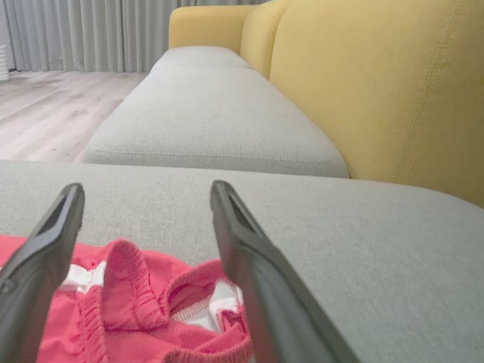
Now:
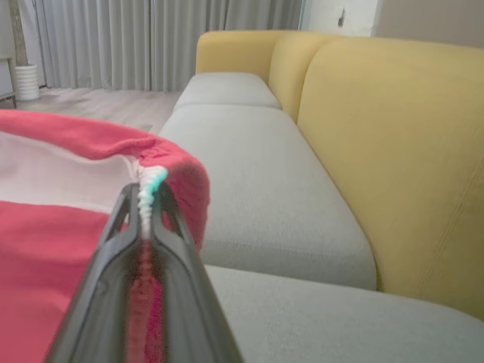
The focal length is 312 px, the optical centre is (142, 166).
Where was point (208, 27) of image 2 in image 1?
[180, 5]
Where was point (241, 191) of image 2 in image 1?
[218, 116]
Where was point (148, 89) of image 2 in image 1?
[122, 71]
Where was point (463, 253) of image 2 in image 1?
[431, 137]
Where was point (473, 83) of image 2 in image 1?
out of view
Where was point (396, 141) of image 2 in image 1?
[363, 53]
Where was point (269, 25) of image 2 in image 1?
[239, 2]
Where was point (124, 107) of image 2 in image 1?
[98, 85]
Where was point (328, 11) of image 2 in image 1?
out of view
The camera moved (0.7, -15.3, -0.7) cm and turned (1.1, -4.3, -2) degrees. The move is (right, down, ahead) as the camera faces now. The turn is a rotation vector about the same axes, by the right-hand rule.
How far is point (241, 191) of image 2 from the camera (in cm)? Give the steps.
In image 1: (218, 116)
Lens distortion: small
Corrected for the turn = (218, 116) rotated by (-1.1, 4.3, 2) degrees = (245, 124)
Parallax in y = 124 - 191 = -67 px
Pixels from centre = 124 - 166 = -42 px
Depth = (focal length * move down - pixels from centre * move ahead) / parallax = (312 * (-15.3) - (-42) * (-0.7)) / (-67) = (-4773.6 - 29.4) / (-67) = -4803 / (-67) = 71.7 cm
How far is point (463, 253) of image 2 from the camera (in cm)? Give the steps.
In image 1: (431, 137)
Lens distortion: too large to triangulate
Depth by eye ~ 45.4 cm
